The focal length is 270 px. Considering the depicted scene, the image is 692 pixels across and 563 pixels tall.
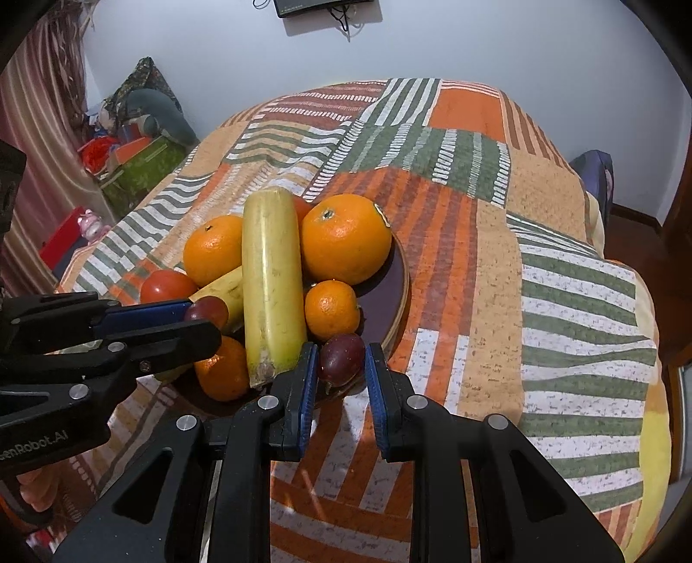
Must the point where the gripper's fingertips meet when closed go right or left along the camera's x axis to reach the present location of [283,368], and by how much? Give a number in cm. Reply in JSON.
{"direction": "left", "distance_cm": 2.6}

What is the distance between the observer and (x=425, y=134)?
0.291 meters

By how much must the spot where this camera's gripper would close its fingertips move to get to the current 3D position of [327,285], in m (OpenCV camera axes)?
(-0.007, -0.038, 0.014)

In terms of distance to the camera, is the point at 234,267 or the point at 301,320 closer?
the point at 301,320

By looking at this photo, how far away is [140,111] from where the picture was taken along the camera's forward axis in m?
0.917

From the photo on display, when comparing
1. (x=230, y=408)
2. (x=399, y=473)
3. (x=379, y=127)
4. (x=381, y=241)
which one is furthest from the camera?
(x=379, y=127)

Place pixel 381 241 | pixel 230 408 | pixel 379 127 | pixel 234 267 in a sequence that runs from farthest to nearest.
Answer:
pixel 379 127 → pixel 234 267 → pixel 381 241 → pixel 230 408

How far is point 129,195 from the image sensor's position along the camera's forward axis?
1.068 meters

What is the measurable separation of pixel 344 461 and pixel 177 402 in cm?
12.2

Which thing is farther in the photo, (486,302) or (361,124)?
(361,124)

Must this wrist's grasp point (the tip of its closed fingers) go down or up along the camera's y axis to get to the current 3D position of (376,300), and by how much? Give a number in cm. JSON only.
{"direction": "up", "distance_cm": 2.9}

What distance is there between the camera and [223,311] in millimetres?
126

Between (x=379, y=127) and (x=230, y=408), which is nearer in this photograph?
(x=230, y=408)

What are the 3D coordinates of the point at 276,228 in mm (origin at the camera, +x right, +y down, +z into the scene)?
(-33, -32, 141)

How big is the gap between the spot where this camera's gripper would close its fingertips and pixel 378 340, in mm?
22

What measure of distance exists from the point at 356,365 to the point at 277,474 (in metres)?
0.072

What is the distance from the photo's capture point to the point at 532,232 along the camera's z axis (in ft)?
0.662

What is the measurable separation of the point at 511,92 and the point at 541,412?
1257 millimetres

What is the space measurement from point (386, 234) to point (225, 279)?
0.104 meters

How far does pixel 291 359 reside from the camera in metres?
0.122

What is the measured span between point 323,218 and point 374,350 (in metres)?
0.088

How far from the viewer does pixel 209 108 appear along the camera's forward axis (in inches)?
42.90

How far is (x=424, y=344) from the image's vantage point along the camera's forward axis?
0.142 m

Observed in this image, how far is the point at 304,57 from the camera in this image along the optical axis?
2.760 ft

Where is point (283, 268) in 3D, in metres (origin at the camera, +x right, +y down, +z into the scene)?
(-0.028, -0.010, 0.135)

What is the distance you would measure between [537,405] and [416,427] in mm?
80

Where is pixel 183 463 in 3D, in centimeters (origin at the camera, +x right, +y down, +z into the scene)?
(-3.9, 4.4, 4.8)
